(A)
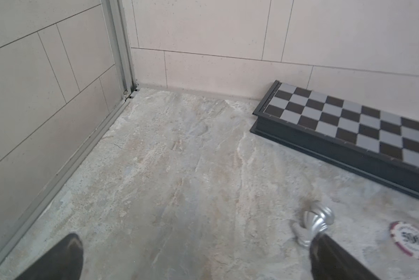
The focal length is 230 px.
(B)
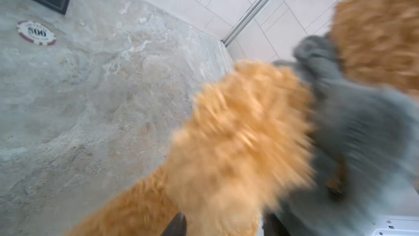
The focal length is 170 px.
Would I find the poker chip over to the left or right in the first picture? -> right
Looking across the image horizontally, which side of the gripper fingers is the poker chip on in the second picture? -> left
